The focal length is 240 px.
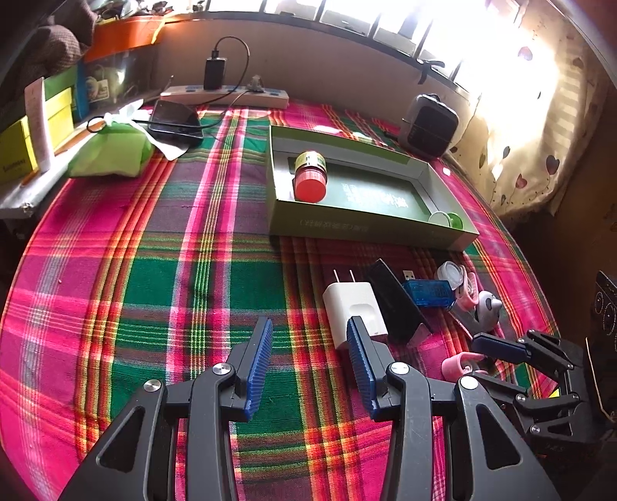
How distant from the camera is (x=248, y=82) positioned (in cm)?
44.7

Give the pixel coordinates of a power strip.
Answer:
(227, 96)

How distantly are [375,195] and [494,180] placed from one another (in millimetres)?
557

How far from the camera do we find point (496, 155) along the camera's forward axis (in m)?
0.477

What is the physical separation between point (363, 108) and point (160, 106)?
49.7 cm

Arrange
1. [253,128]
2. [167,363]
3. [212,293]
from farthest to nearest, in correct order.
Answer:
[253,128], [212,293], [167,363]

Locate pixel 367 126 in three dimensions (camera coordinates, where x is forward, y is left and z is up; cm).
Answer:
(45.7, -13.2, 30.1)

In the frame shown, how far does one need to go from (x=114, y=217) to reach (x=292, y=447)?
217mm

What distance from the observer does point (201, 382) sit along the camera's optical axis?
2.66 inches

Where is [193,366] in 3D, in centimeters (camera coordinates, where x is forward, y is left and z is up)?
(11.3, 6.4, -5.9)

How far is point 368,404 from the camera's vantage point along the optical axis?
71 millimetres

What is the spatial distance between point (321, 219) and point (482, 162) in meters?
0.685

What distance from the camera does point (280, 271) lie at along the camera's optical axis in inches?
6.57

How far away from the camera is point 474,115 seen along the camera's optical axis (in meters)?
0.471

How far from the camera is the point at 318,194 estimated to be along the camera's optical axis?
20.4cm

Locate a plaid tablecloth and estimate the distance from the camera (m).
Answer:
[161,270], 0.141 m

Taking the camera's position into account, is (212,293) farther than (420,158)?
No

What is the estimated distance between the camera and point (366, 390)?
76 mm

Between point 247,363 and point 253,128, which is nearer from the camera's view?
point 247,363

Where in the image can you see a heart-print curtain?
(540, 147)
